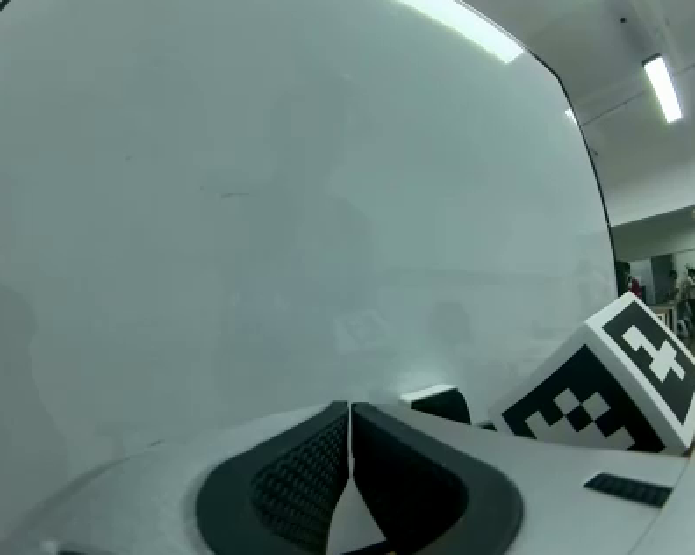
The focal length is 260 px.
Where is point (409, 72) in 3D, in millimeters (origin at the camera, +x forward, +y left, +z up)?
(288, -81, 266)

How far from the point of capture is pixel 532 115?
40.6 centimetres

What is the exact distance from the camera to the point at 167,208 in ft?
0.56

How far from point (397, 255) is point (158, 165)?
21.5 centimetres

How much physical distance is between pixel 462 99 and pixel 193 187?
367 mm

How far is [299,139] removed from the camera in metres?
0.22

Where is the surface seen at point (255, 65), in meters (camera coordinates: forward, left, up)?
(0.210, 0.090, 0.208)

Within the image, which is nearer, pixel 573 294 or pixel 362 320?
pixel 362 320

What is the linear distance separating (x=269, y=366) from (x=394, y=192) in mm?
191

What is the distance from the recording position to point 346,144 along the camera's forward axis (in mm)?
235

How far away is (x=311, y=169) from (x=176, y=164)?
0.11 meters

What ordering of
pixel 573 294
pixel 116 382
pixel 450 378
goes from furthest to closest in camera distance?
pixel 573 294
pixel 450 378
pixel 116 382

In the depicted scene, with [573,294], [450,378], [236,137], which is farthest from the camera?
[573,294]

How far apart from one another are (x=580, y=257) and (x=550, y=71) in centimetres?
59.9

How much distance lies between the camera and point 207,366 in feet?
0.56

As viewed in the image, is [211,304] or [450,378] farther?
[450,378]

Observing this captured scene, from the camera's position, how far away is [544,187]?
0.37 m

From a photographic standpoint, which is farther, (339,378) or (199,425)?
(339,378)

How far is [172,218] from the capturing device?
172mm

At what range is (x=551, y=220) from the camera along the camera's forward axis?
363mm

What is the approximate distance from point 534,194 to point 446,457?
1.413 ft

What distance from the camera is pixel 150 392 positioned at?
0.15 meters

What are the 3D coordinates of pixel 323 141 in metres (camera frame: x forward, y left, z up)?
(0.226, 0.022, 0.125)
